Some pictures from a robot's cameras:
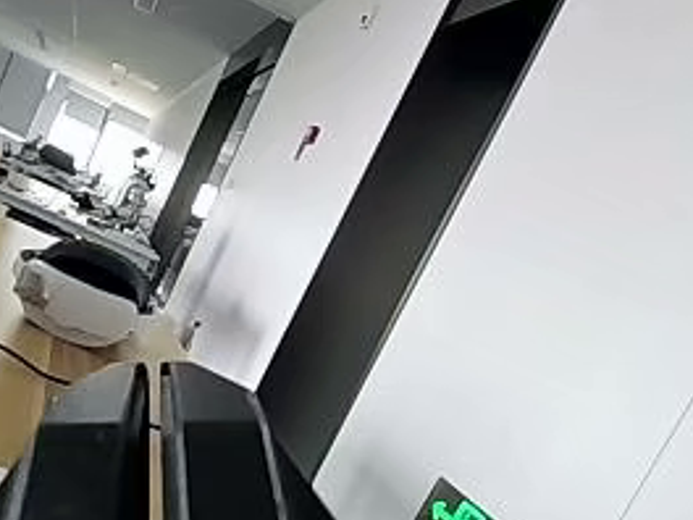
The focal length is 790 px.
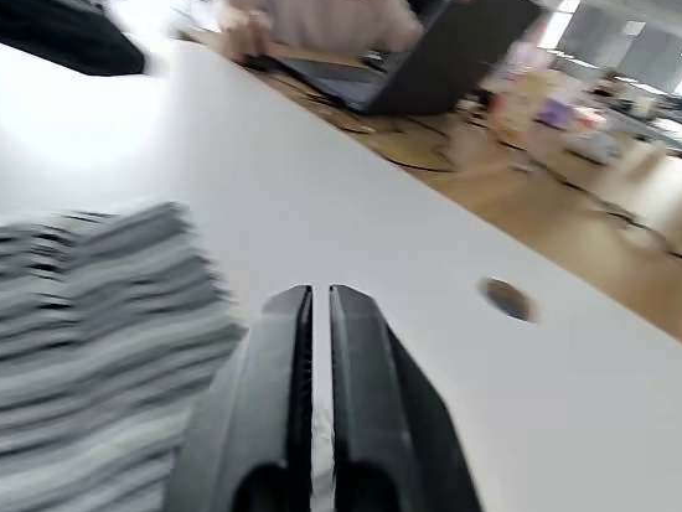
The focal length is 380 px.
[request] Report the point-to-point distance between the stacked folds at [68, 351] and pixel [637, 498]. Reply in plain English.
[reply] As the crow flies, the stacked folds at [68, 351] to pixel [637, 498] is 30.0 cm.
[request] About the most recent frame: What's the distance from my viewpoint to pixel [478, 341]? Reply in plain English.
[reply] Seen from the camera, pixel [478, 341] lies at a depth of 26.5 cm.
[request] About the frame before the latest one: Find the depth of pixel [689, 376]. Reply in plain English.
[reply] The estimated depth of pixel [689, 376] from the camera is 139.9 cm.
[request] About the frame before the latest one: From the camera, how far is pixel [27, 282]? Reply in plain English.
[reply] The z-distance from the camera to pixel [27, 282] is 85.5 cm.
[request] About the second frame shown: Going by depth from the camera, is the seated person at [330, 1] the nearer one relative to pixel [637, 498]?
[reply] No.
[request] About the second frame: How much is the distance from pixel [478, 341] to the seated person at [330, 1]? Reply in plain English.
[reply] The distance of pixel [478, 341] from the seated person at [330, 1] is about 92.5 cm.
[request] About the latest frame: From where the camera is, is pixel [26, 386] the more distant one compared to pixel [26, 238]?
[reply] No.
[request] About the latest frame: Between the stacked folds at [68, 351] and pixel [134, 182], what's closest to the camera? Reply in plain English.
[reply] Checking the stacked folds at [68, 351] against pixel [134, 182], the one with less depth is the stacked folds at [68, 351].
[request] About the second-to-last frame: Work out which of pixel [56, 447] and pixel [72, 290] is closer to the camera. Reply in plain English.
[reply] For pixel [56, 447] versus pixel [72, 290], closer to the camera is pixel [56, 447].
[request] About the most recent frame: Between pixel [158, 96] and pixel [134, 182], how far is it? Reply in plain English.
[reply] The actual distance between pixel [134, 182] and pixel [158, 96] is close to 20.1 cm.
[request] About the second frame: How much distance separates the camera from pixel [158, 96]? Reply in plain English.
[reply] Pixel [158, 96] appears at a camera distance of 43.3 cm.
